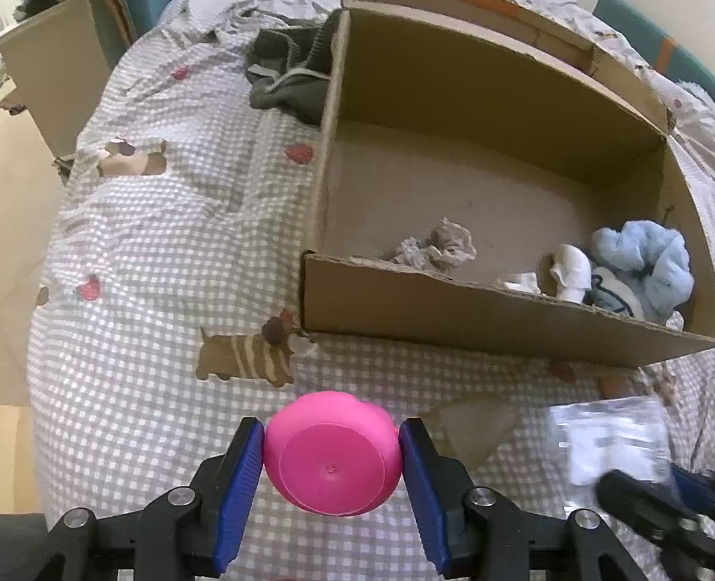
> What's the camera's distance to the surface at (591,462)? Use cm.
I'd say 12.5 cm.
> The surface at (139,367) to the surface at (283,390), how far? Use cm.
Close to 8.7 cm.
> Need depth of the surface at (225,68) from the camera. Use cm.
Close to 32.9 cm.
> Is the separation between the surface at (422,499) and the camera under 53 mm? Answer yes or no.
no
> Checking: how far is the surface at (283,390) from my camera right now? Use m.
The camera is 0.180 m from the surface at (283,390).
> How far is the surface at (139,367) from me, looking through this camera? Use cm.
Depth: 18.0 cm.
